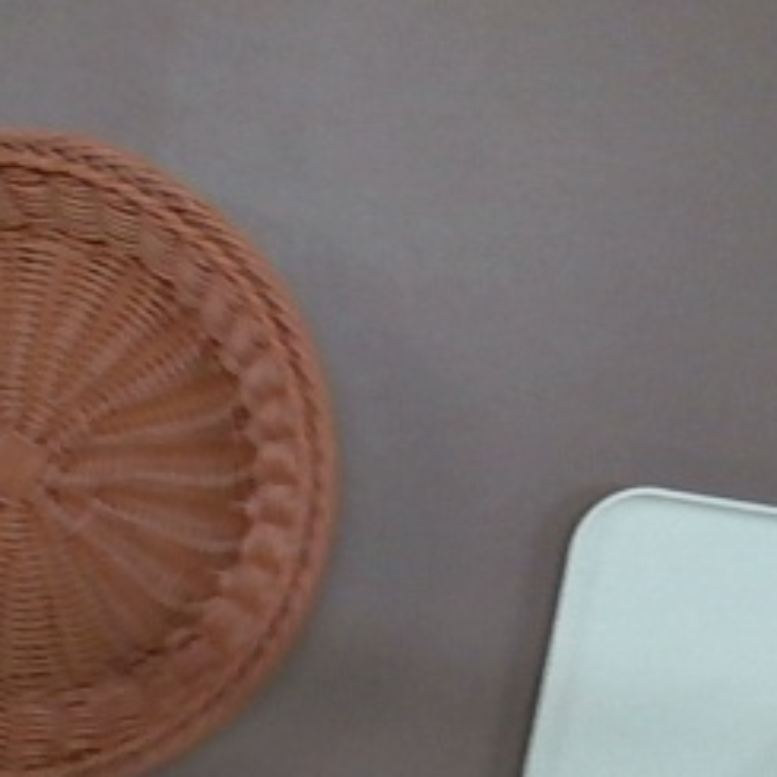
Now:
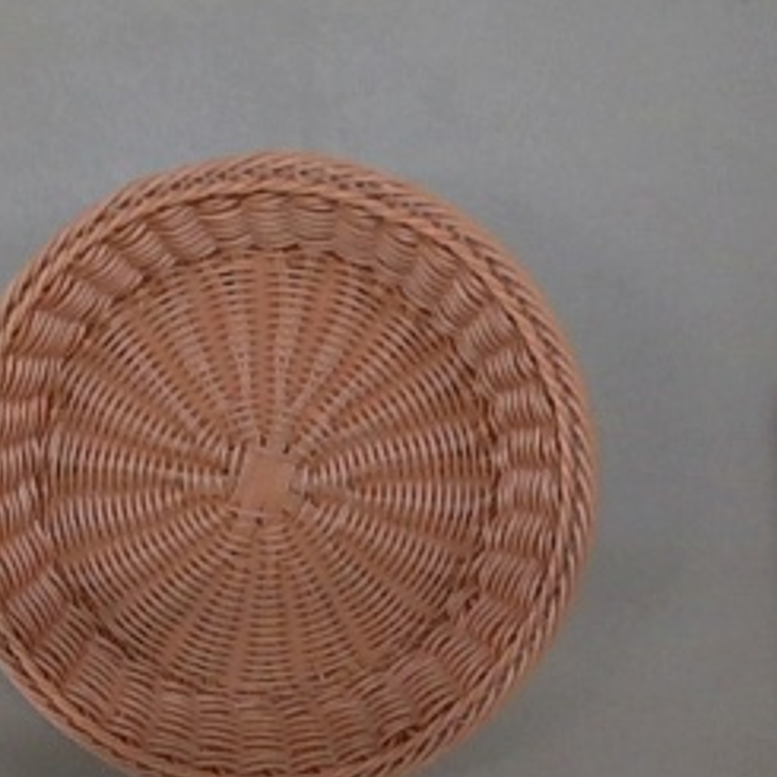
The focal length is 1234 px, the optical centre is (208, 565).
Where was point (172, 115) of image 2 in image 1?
[18, 80]
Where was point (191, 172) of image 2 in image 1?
[0, 135]
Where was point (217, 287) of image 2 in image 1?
[15, 260]
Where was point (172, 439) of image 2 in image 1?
out of view
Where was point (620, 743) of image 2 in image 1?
out of view
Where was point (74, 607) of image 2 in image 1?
out of view
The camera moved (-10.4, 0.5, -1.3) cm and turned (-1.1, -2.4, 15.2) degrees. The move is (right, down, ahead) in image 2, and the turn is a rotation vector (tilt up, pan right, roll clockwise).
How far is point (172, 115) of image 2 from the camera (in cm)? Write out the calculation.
Match in image 1: (18, 80)
Lens distortion: small
Corrected for the turn = (18, 80) rotated by (1.1, 2.4, -15.2) degrees = (-54, 117)
Disparity in x = -54 - 172 = -226 px
Pixels from centre = -54 - 208 = -262 px
Depth = (focal length · move right - pixels from centre · move ahead) / disparity = (1234 · (-10.4) - (-262) · (-1.3)) / (-226) = (-12833.6 - 340.6) / (-226) = -13174.2 / (-226) = 58.3 cm
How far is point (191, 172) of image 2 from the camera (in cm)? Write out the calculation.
Match in image 1: (0, 135)
Lens distortion: small
Corrected for the turn = (0, 135) rotated by (1.1, 2.4, -15.2) degrees = (-57, 175)
Disparity in x = -57 - 191 = -248 px
Pixels from centre = -57 - 208 = -265 px
Depth = (focal length · move right - pixels from centre · move ahead) / disparity = (1234 · (-10.4) - (-265) · (-1.3)) / (-248) = (-12833.6 - 344.5) / (-248) = -13178.1 / (-248) = 53.1 cm
